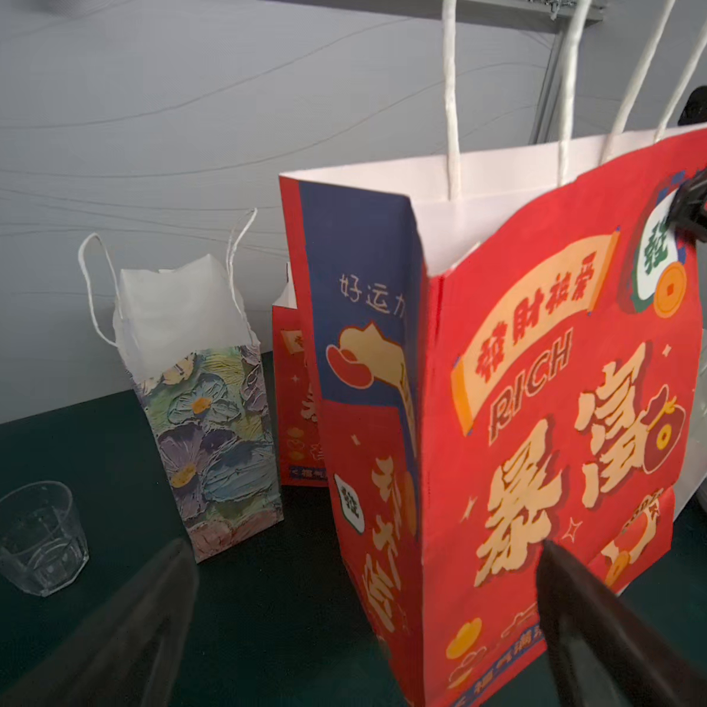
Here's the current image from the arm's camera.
The forward offset of the bag at column 557, row 397 from the gripper's fingertips along the approach axis is 2.9 inches.
Taken left-right from the claw, the bag at column 557, row 397 is located 3.2 inches right.
